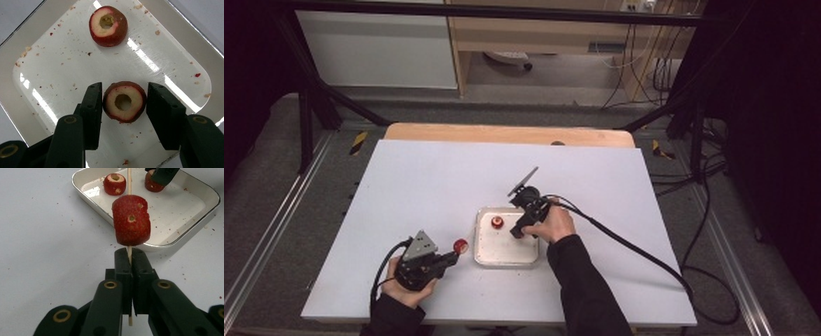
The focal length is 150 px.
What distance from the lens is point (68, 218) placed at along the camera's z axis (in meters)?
0.172

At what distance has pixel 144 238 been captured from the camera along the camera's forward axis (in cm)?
8.3

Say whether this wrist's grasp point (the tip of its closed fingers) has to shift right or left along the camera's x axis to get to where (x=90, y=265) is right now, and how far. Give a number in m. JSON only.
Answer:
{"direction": "left", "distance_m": 0.030}

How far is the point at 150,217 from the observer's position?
0.182 meters

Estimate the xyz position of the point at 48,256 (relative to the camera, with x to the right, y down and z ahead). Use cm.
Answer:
(-6.0, 0.4, 14.3)

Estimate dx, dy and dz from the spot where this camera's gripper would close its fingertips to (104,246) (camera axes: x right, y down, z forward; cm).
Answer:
(-1.8, -1.4, 4.2)

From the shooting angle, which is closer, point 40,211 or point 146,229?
point 146,229

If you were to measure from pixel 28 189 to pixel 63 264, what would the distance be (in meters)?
0.124

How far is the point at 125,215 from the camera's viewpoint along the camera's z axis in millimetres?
76

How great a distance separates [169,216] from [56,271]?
0.472 ft

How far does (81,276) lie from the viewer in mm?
135

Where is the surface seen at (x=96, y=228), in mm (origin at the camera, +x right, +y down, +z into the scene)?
(-17, -26, 168)

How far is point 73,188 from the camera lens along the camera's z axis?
0.667 ft

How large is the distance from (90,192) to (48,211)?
0.060 metres

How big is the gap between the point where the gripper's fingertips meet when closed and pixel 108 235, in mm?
58

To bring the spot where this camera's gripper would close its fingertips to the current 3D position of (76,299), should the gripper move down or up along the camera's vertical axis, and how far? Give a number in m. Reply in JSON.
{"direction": "down", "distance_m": 0.031}

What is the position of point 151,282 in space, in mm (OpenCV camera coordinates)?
(18, 14, 70)

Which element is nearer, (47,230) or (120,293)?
(120,293)

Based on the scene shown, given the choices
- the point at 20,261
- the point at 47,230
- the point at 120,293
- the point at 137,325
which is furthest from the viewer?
the point at 47,230

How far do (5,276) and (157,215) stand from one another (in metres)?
0.170

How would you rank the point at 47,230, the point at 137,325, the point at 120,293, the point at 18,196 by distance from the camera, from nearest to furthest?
1. the point at 120,293
2. the point at 137,325
3. the point at 47,230
4. the point at 18,196

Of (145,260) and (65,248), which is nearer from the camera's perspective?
(145,260)

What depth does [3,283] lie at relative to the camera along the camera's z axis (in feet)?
0.411

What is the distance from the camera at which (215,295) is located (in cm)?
13.6

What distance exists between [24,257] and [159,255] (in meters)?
0.130

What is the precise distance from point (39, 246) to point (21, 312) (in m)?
0.061

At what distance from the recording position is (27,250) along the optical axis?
145mm
